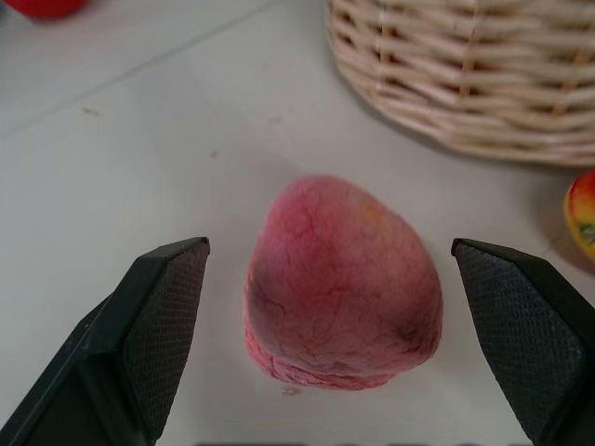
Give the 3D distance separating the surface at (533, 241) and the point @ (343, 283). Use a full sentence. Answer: A straight line from the surface at (533, 241) to the point @ (343, 283) would be 0.100 m long.
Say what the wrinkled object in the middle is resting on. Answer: A white surface
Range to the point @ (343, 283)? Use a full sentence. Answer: The camera depth at the point @ (343, 283) is 0.089 m.
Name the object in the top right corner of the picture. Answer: A woven wicker basket
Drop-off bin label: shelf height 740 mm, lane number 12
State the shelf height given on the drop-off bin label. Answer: The shelf height on the label is 740 mm.
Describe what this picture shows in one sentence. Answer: A pinkish-red, rounded object with a wrinkled surface sits on a white surface between two black gripper fingers, with part of a wicker item behind it.
